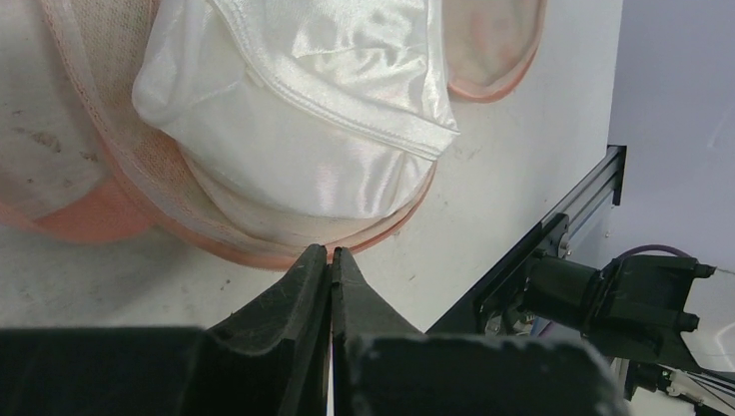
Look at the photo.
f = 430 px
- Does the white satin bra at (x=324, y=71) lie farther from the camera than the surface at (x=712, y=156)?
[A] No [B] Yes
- A
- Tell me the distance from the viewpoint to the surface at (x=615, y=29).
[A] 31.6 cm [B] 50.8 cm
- B
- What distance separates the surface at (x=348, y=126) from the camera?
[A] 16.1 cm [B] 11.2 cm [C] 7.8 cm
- A
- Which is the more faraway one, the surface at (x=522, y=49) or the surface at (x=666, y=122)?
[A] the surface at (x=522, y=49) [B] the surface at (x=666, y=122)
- B
